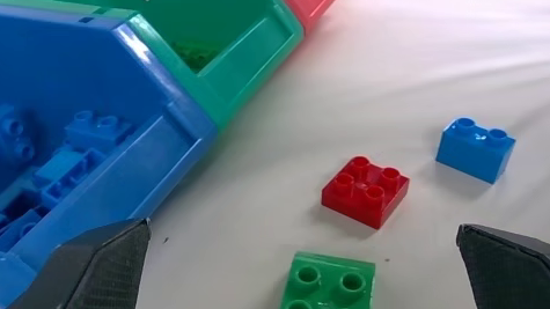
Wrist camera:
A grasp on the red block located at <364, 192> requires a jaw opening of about 1.3 in.
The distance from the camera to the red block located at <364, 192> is 8.4 in.
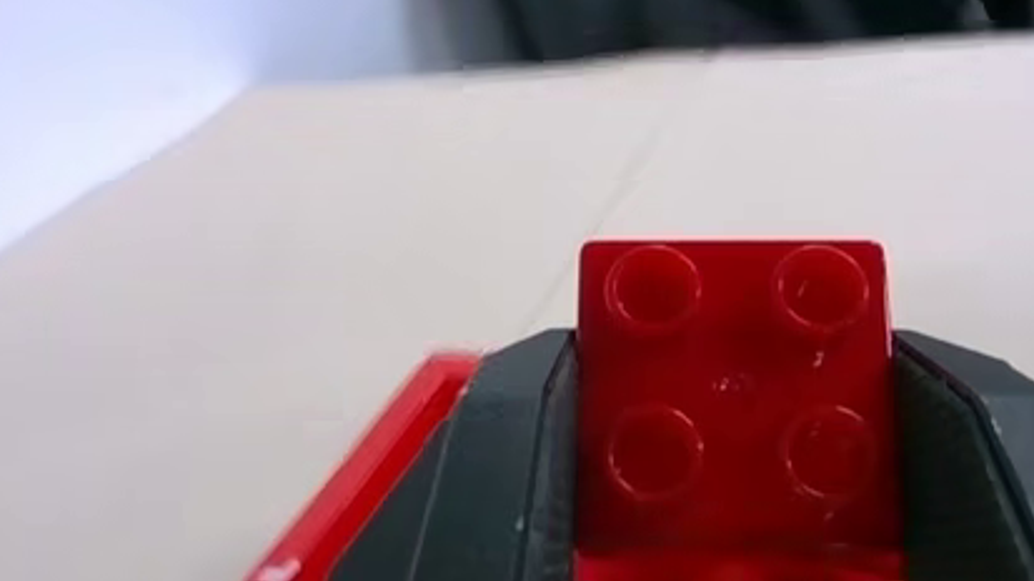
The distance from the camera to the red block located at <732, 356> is 3.7 in.
